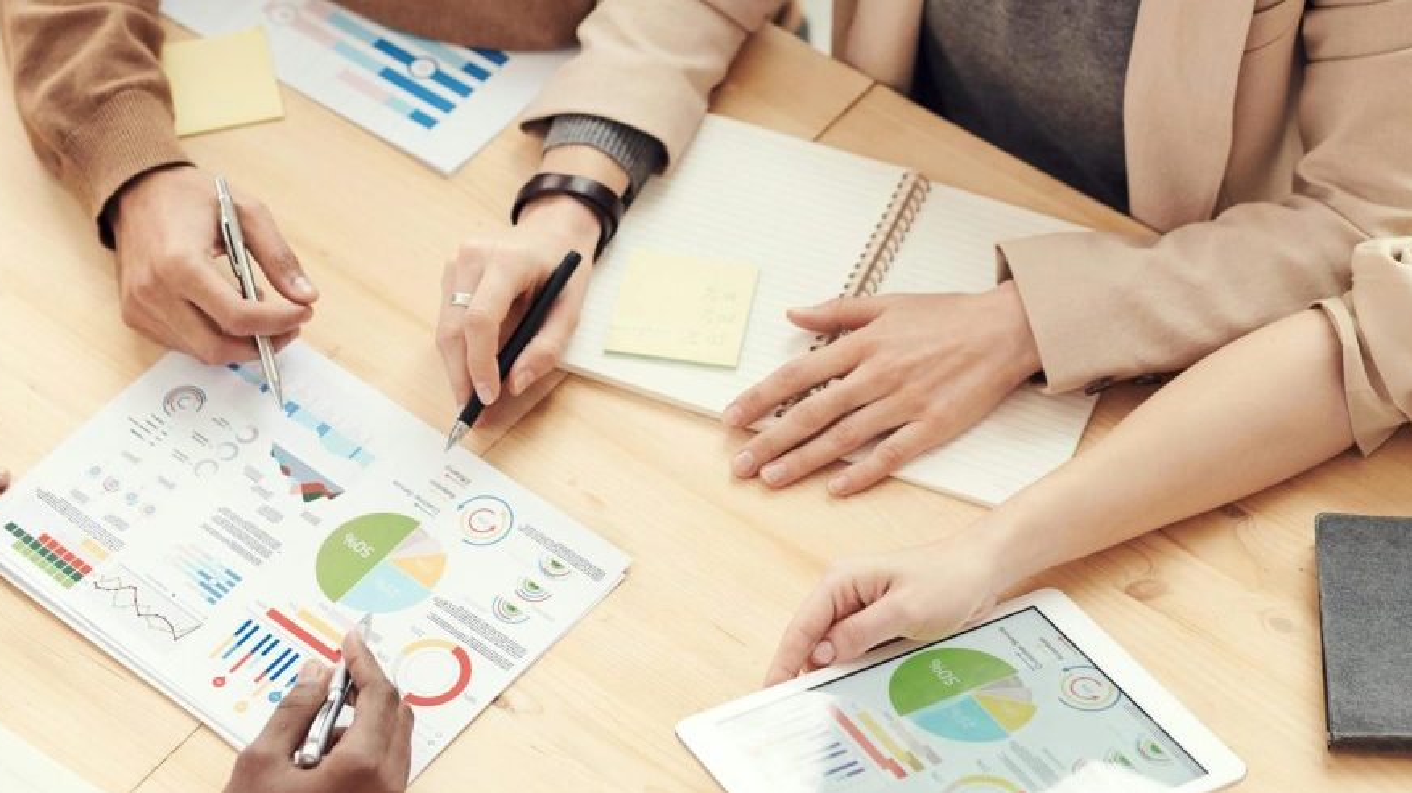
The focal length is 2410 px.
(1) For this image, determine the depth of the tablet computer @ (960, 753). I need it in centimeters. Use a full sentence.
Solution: The distance from the camera to the tablet computer @ (960, 753) comes out to 125cm.
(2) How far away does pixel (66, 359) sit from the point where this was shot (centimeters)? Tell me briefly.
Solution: Pixel (66, 359) lies at roughly 143cm from the camera.
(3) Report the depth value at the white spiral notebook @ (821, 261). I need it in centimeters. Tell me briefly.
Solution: The depth of the white spiral notebook @ (821, 261) is 147cm.
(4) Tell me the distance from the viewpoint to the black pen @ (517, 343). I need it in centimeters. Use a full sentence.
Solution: In camera coordinates, the black pen @ (517, 343) has a depth of 140cm.
